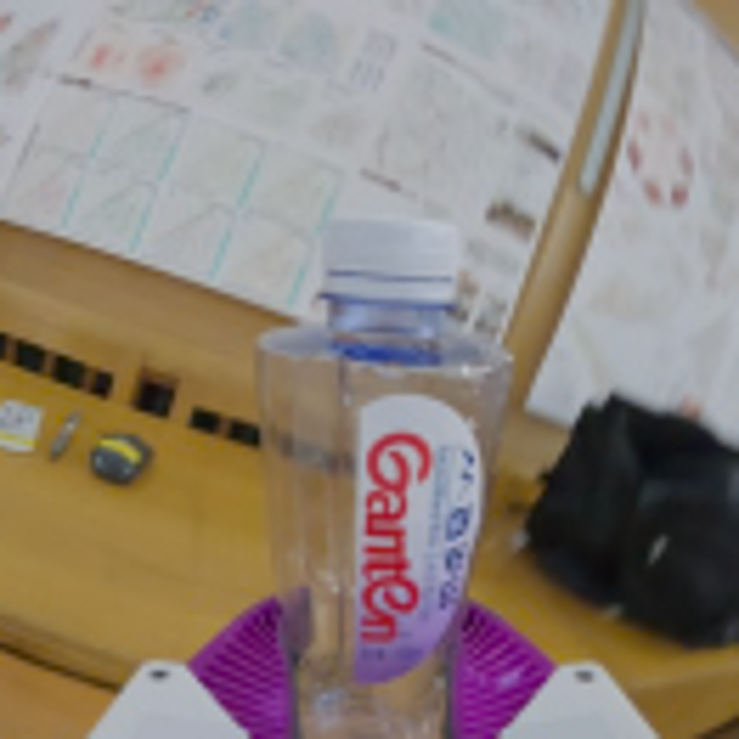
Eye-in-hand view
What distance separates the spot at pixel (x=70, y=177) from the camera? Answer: The camera is 584 mm from the spot at pixel (x=70, y=177).
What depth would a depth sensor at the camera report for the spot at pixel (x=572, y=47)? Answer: I'd estimate 727 mm.
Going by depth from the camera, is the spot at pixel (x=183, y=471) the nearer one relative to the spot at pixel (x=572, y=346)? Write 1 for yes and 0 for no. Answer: 1
